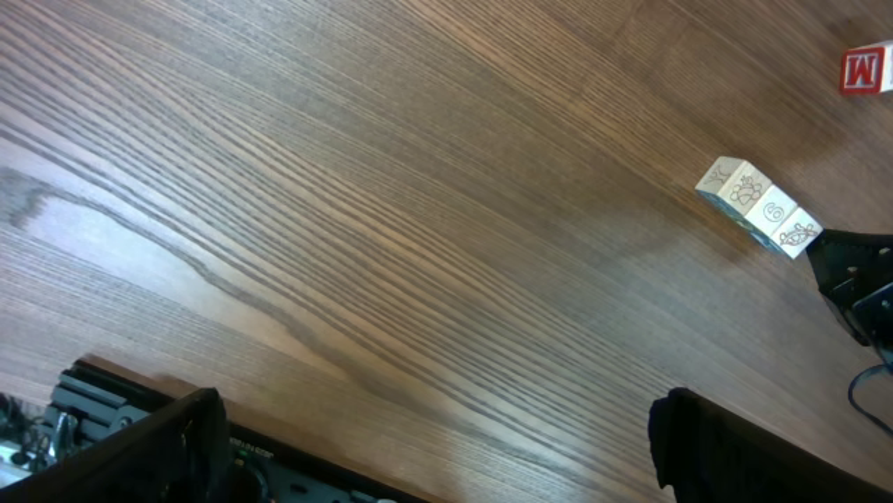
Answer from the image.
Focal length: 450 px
Operator: Give the two-axis move, ignoring depth, that centers the gripper on the red-rimmed cube. Report lengths in inches. Answer in JSON. Use signs: + is left and up.
Robot: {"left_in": -11.6, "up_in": 1.8}
Operator: how far till the fingertips are even with the red-rimmed cube
Report lengths in inches. Answer in JSON.
Robot: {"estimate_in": 10.5}
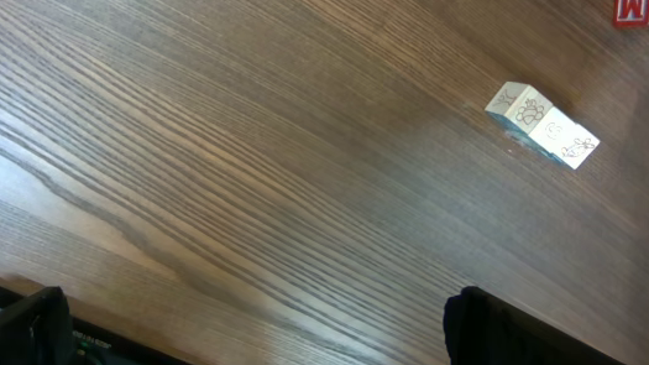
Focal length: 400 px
Operator: Give the two-axis move, ignoring depth, that centers the gripper on the red-rimmed cube. Report lengths in inches. Answer in JSON. Positive means left and up.
Robot: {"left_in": -11.6, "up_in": 1.9}
Operator: how far till the fingertips are even with the red-rimmed cube
Report lengths in inches. Answer in JSON.
Robot: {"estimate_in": 10.6}
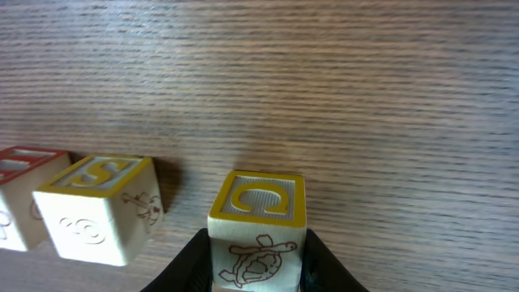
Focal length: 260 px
Operator: Give the two-axis move, ignoring depth, that centers the gripper on the red-rimmed cube at (31,165). Report lengths in inches. Answer in JSON. Count left and up as positive.
Robot: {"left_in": 3.5, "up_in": 0.8}
Operator: how far till the fingertips are even with the red-rimmed cube at (31,165)
Report lengths in inches. Answer in JSON.
Robot: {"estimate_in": 0.7}
